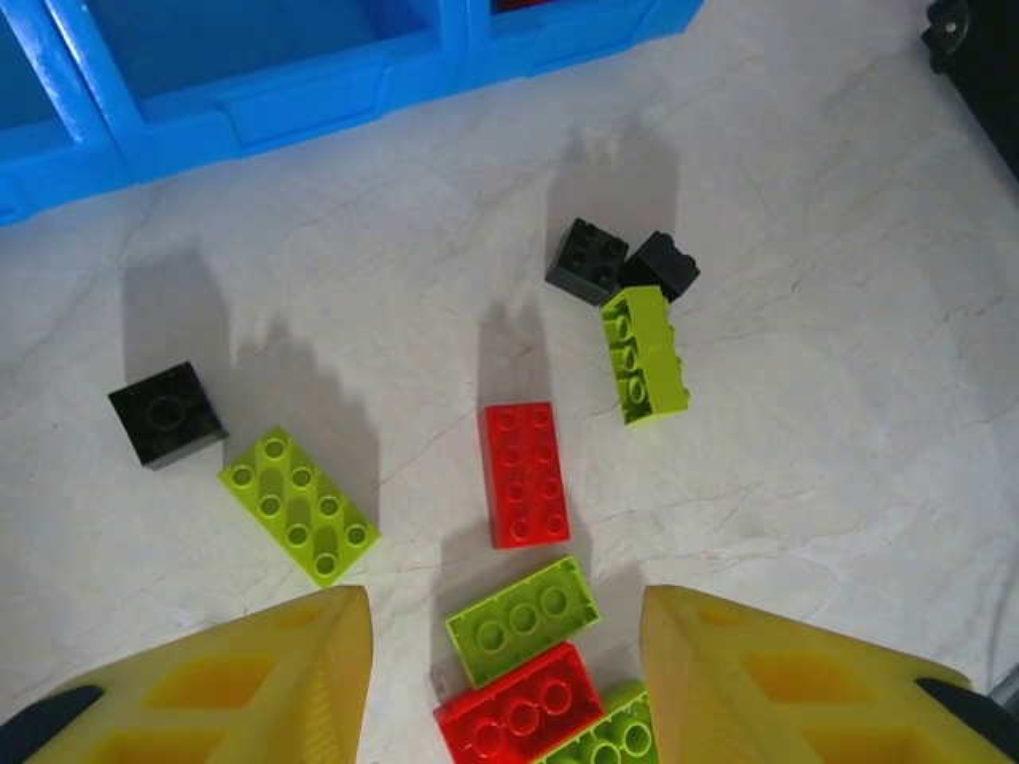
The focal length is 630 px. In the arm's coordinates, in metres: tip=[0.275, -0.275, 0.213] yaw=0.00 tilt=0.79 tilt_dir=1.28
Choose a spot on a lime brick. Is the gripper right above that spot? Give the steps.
Lime brick: at (518, 616)
Where the gripper would land: (381, 591)
Error right in the image: about 0.058 m
Error up in the image: about -0.011 m
Image right, in the arm's axes = (cos(yaw), sin(yaw)) = (cos(0.00), sin(0.00)) = (1.000, 0.000)
Image up, in the arm's axes = (-sin(yaw), cos(yaw)) = (0.000, 1.000)
Move = error right * image right + error up * image up = 0.058 * (1.000, 0.000) + (-0.011) * (0.000, 1.000) = (0.058, -0.011) m
Goal = tip + move = (0.275, -0.275) + (0.058, -0.011) = (0.333, -0.286) m
Length of the move = sqrt(0.058^2 + (-0.011)^2) = 0.059 m
Lined up (within 0.02 m)? 0.059 >= 0.02, so no
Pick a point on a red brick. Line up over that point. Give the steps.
Red brick: at (521, 705)
Where the gripper would land: (381, 591)
Error right in the image: about 0.056 m
Error up in the image: about -0.045 m
Image right, in the arm's axes = (cos(yaw), sin(yaw)) = (cos(0.00), sin(0.00)) = (1.000, 0.000)
Image up, in the arm's axes = (-sin(yaw), cos(yaw)) = (0.000, 1.000)
Move = error right * image right + error up * image up = 0.056 * (1.000, 0.000) + (-0.045) * (0.000, 1.000) = (0.056, -0.045) m
Goal = tip + move = (0.275, -0.275) + (0.056, -0.045) = (0.331, -0.320) m
Length of the move = sqrt(0.056^2 + (-0.045)^2) = 0.072 m
Lined up already (within 0.02 m)? 0.072 >= 0.02, so no
